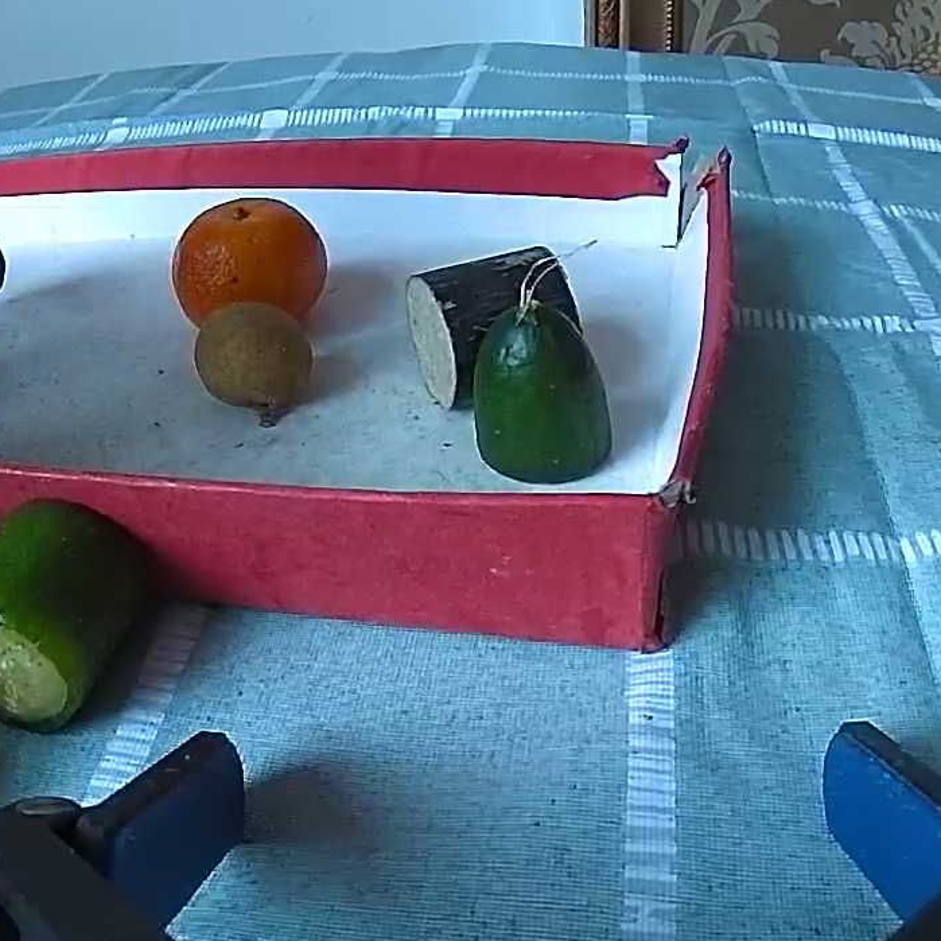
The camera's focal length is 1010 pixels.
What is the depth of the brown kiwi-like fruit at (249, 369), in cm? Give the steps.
Physical size ≈ 2.6 cm
Endpoints: (241, 406), (266, 305)
Size in pixels = √((266 − 241)² + (406 − 305)²) = 104 px
Distance from the camera = focal length × physical size / size in pixels = 1010 × 2.6 / 104 = 25.2 cm
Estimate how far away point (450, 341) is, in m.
0.224
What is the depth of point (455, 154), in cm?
31.6
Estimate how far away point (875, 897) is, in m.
0.137
